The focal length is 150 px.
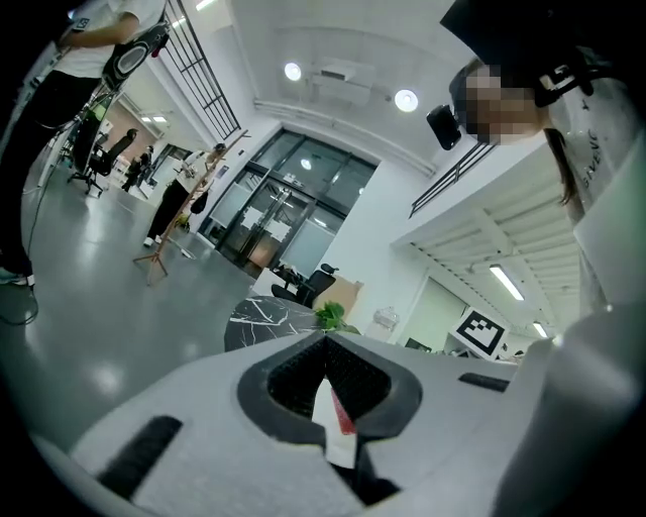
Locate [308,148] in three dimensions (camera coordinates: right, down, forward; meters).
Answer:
(-0.477, -3.461, 4.255)

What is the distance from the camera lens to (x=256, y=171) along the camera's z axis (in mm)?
4011

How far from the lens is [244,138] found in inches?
149.36

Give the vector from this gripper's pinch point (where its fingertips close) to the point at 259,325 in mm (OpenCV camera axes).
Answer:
(-145, 95, 191)

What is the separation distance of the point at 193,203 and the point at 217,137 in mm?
2012

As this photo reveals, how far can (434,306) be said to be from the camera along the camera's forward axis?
324.1 cm

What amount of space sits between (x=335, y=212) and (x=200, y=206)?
342.1cm

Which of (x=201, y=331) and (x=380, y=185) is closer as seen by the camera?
(x=201, y=331)

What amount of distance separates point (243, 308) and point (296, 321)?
18.5 cm

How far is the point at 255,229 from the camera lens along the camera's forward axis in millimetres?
3764

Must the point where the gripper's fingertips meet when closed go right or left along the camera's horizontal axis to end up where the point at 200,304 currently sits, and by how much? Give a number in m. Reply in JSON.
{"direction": "left", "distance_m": 1.318}

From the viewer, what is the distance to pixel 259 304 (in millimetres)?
419

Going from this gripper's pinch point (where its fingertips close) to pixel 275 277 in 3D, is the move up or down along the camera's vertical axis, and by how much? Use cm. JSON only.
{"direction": "down", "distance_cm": 31.8}

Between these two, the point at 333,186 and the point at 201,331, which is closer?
the point at 201,331

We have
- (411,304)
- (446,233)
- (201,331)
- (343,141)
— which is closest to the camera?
(201,331)

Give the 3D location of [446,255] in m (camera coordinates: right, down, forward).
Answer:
(2.686, -0.028, 2.796)

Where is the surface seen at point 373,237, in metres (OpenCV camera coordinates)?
(1.154, -0.445, 3.363)

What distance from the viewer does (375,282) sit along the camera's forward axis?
10.586 feet

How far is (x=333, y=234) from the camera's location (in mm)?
3754

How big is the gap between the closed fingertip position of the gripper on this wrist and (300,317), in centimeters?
45.1

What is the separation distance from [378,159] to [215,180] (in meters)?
4.668

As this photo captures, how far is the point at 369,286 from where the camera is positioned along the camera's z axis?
321.3 centimetres

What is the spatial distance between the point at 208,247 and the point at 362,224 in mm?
3886

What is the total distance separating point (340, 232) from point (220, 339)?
2.914 meters

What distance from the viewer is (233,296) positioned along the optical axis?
2.025m

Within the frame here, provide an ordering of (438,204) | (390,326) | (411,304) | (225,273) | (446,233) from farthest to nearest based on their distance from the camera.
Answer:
(411,304)
(225,273)
(446,233)
(438,204)
(390,326)

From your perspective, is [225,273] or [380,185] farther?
[380,185]
